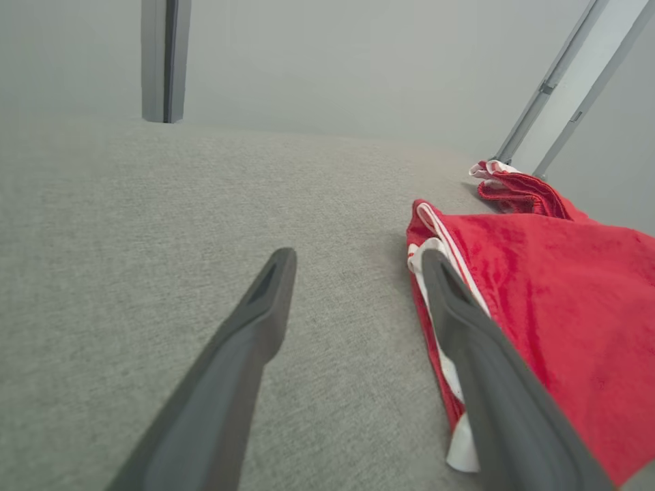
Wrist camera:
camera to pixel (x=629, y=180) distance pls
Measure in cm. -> 72.2
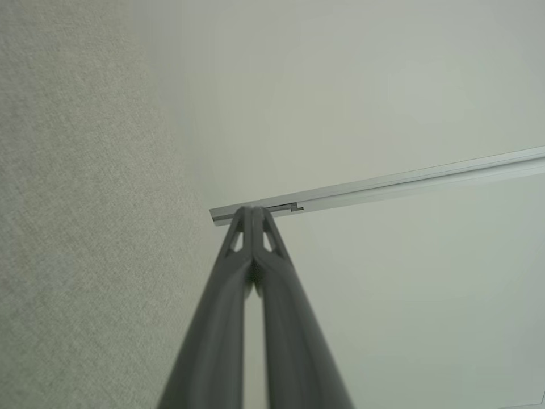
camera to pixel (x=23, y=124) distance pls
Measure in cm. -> 15.7
